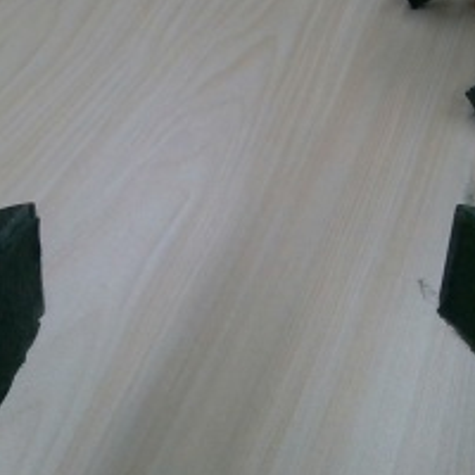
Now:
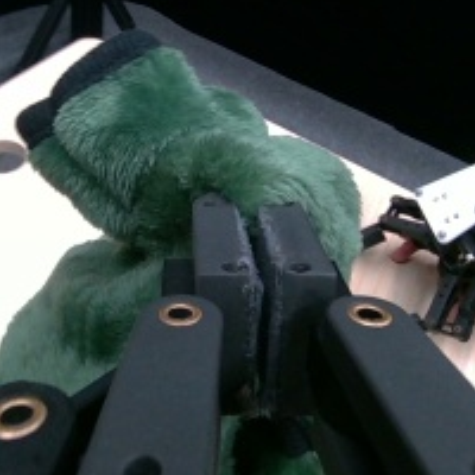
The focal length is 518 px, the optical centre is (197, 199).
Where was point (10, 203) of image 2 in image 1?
out of view
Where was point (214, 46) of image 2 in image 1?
out of view
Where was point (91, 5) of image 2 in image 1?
out of view
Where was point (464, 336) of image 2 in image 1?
out of view
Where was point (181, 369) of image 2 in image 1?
on the gripper
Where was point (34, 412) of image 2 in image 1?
on the gripper
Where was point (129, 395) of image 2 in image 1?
on the gripper
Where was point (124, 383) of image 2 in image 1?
on the gripper
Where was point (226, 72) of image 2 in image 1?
out of view
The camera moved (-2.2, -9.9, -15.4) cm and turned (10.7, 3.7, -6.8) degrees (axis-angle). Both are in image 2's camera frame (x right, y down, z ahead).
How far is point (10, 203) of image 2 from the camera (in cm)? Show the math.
In image 1: out of view, so can't triangulate
Depth by eye ≈ 48.9 cm
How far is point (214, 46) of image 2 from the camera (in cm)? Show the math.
In image 1: out of view, so can't triangulate
Depth by eye ≈ 186.2 cm
